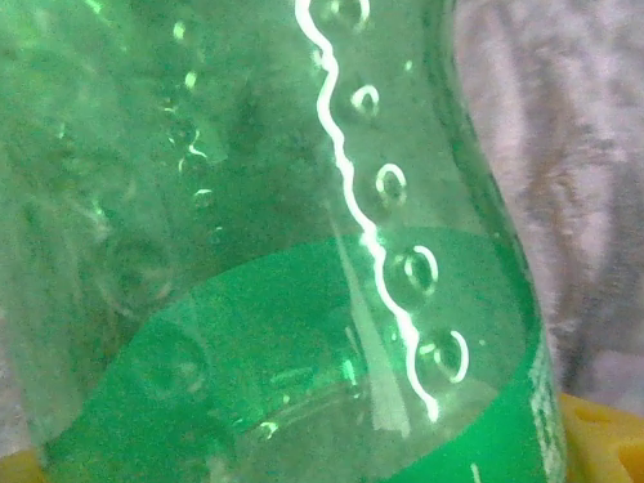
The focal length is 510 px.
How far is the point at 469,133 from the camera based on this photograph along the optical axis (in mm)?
139

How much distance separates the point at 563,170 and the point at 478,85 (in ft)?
0.143

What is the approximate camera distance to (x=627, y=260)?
176 millimetres

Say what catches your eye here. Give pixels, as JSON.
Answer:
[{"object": "green bottle", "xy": [260, 246]}]

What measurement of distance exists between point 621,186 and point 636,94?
3.2 cm

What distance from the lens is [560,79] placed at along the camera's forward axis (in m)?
0.151

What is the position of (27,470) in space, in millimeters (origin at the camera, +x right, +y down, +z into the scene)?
(-40, 31, 71)

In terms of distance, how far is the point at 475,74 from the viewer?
0.137 meters

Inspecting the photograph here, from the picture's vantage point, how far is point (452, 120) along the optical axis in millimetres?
136

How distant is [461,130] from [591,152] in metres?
0.056

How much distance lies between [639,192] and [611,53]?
51 millimetres

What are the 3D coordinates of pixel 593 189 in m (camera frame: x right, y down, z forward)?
(0.091, -0.017, 0.163)

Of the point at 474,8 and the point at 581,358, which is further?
the point at 581,358

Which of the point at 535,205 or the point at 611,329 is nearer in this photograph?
the point at 535,205

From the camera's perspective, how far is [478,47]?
0.136 m

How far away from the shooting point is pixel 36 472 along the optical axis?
71mm

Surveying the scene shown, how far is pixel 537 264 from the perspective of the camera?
0.156m
